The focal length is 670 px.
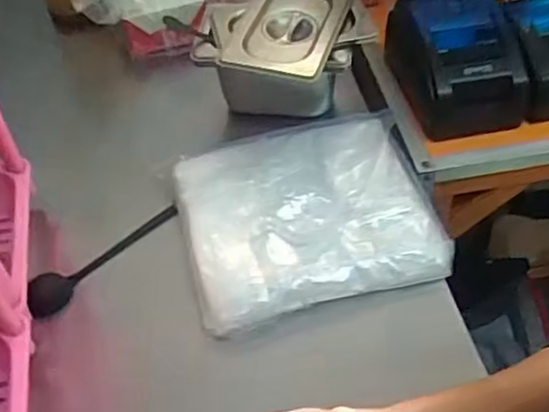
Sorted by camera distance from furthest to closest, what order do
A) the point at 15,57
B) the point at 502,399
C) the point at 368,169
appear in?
the point at 15,57, the point at 368,169, the point at 502,399

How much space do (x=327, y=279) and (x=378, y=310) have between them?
0.063 meters

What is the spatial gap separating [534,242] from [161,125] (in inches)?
28.16

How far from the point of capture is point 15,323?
58.4cm

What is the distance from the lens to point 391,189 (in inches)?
28.13

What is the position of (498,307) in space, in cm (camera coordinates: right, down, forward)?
(42.6, 19.3, 125.0)

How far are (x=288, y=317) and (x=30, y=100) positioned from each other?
1.985 ft

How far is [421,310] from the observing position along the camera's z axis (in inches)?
26.14

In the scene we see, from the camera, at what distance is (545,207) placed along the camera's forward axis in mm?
1177

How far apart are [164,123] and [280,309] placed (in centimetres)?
50.5

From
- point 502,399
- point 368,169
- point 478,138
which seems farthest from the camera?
point 478,138

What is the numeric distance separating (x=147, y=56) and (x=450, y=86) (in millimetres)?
423

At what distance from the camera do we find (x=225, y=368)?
2.089 ft

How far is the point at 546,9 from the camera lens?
2.821 feet

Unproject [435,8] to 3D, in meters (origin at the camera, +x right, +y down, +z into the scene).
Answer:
(0.199, -0.245, 0.822)

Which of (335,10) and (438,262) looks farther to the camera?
(335,10)

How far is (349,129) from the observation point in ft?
2.565

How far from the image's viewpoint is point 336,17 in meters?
0.774

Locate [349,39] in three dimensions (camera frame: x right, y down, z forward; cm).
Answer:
(8.5, -18.9, 76.0)

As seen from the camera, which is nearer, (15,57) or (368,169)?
(368,169)

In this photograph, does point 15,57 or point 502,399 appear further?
point 15,57

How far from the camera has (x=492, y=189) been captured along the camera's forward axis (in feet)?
2.737

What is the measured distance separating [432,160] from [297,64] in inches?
7.95
